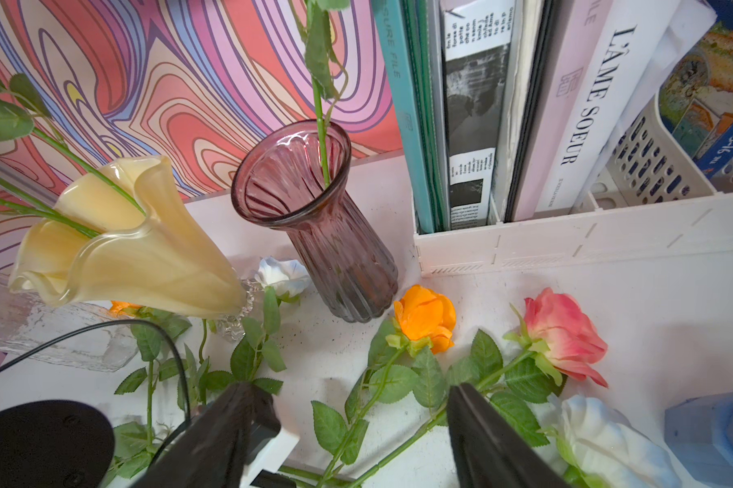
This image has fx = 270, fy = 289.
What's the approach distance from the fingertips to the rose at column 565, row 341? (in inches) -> around 4.7 in
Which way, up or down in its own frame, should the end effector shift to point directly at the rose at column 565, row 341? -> down
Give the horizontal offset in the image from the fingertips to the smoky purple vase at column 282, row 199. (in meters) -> left by 0.066 m
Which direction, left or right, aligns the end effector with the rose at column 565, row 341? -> right
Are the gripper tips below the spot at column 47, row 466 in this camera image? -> no
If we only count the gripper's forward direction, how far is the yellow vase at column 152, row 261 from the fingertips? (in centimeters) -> around 14.3 cm
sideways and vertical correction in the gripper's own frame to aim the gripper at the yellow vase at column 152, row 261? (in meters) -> left by 0.178 m, then down by 0.032 m
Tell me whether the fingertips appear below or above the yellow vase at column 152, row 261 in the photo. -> below
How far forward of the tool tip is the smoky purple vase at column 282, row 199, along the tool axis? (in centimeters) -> around 17.2 cm
